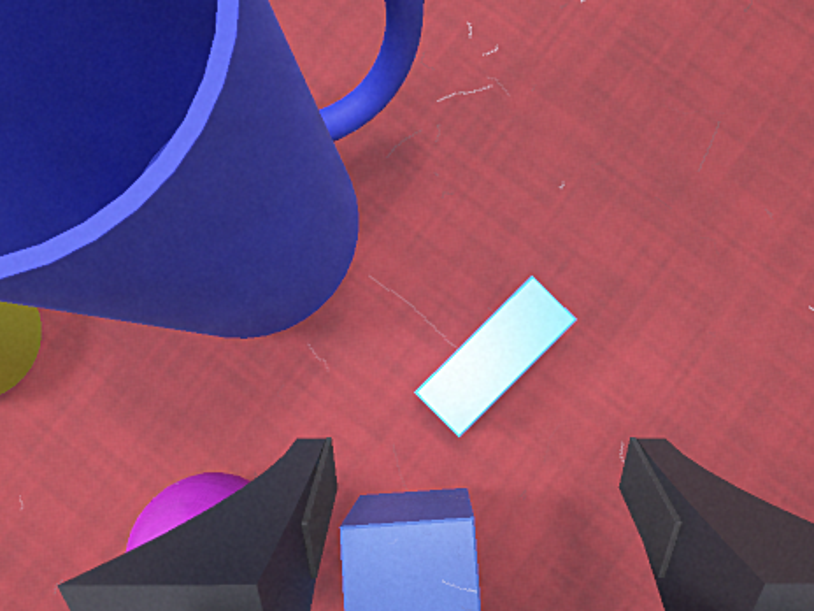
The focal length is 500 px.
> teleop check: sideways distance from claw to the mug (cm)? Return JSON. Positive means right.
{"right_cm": -4.6}
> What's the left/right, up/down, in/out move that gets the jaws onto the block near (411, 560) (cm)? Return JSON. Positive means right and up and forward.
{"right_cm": -1.6, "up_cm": -4.2, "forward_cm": 0.8}
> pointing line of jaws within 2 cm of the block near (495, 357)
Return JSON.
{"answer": true}
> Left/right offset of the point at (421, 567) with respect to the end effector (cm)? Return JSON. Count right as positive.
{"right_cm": -1.3}
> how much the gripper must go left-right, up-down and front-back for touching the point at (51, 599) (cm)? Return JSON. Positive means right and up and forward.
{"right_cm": -14.2, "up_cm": -8.5, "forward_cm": 2.7}
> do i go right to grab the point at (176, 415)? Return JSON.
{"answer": false}
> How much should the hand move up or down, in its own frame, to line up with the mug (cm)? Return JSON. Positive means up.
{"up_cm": 5.8}
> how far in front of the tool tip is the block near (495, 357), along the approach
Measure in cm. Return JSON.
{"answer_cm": 5.1}
